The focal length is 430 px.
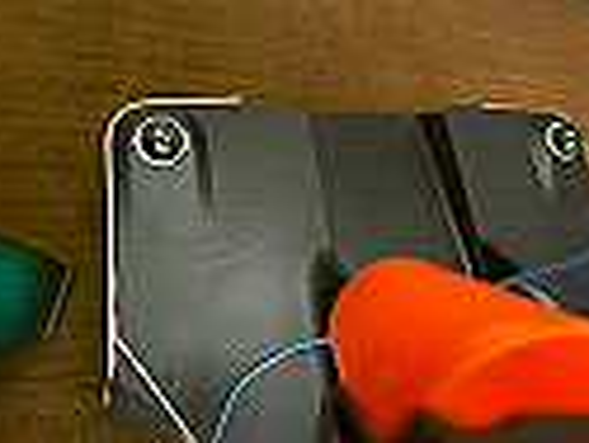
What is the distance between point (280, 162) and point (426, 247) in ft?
0.694

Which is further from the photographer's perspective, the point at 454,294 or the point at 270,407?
the point at 270,407

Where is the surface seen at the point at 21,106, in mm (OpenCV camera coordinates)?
(-376, -159, 576)

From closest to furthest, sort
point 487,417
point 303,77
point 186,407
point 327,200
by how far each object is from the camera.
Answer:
point 487,417 → point 186,407 → point 327,200 → point 303,77

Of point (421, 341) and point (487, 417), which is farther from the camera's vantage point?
point (487, 417)

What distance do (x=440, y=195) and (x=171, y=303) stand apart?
1.206ft

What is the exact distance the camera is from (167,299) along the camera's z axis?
16.02 inches

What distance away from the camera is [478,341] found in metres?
0.127

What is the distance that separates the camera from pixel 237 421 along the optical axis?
0.389 m

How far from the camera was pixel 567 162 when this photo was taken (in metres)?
0.611

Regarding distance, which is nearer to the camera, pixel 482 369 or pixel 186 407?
pixel 482 369

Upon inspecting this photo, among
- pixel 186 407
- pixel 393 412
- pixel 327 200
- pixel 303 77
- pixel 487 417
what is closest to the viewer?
pixel 393 412

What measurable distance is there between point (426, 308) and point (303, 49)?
2.190 ft

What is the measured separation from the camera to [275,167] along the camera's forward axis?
0.479 m

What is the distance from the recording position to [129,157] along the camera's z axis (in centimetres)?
43.7

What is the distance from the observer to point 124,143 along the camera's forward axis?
439 millimetres

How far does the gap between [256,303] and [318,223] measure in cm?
11.1

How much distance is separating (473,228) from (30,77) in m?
0.640

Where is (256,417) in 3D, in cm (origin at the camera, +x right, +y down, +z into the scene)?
(-3.5, 18.1, 39.4)

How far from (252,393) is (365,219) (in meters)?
0.244

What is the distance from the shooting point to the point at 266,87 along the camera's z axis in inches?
25.16

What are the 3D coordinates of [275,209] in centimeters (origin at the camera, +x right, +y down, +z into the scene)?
(-2.1, -1.3, 46.3)

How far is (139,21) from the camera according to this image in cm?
69.6
